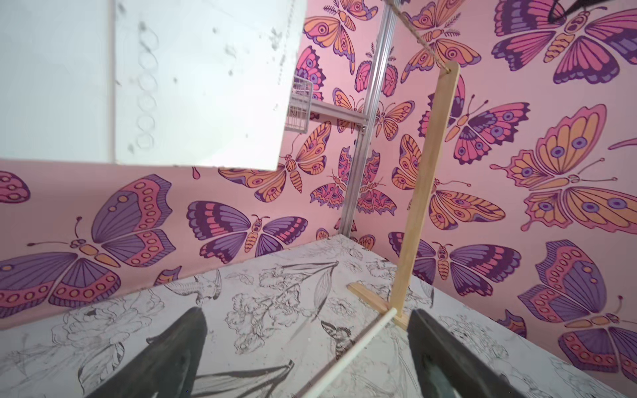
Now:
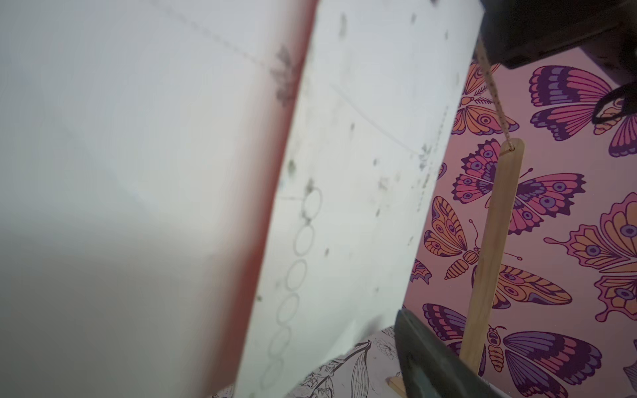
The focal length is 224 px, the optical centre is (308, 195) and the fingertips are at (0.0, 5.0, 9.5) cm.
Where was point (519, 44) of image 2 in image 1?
out of view
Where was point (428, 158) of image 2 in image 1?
[280, 41]
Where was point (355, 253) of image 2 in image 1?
[210, 95]
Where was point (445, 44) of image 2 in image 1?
out of view
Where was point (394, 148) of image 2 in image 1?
[236, 24]
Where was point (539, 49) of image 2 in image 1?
out of view
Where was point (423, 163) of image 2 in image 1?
[275, 44]
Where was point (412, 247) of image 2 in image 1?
[278, 113]
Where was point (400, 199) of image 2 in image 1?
[254, 68]
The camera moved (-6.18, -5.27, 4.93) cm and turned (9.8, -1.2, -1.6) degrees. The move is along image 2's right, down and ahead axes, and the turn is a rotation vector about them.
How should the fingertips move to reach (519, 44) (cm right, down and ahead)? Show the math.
Match in image 1: out of view, so can't triangulate
Estimated depth ≈ 14.1 cm
Right of the camera ≈ 13.4 cm
Down from the camera ≈ -8.9 cm
From the fingertips = (right, down, depth) - fingertips = (13.4, -8.9, 14.1) - (0.0, 5.0, 9.5) = (13.4, -13.9, 4.6) cm
If I closed now, would that point be between the fingertips? no
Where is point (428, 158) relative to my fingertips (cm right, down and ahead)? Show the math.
Match in image 1: (280, 41)
Lens distortion: small
With the camera's turn undone = (280, 41) rotated by (-9.8, 1.2, 1.6) degrees = (291, 92)
Parallax in x = 291 - 428 = -137 px
Pixels from centre = 291 - 308 = -17 px
Depth = (focal length * move right - pixels from centre * move ahead) / parallax = (224 * (-6.18) - (-17) * 4.93) / (-137) = (-1384.32 - (-83.81)) / (-137) = -1300.51 / (-137) = 9.5 cm
Right of the camera = (x - centre x) * depth / focal length = (428 - 308) * 9.5 / 224 = 5.1 cm
Down from the camera = (y - centre y) * depth / focal length = (158 - 195) * 9.5 / 224 = -1.6 cm
From the fingertips = (right, down, depth) - fingertips = (5.1, -1.6, 9.5) - (0.0, 5.0, 9.5) = (5.1, -6.6, 0.0) cm
If I closed now, would that point be between the fingertips? no
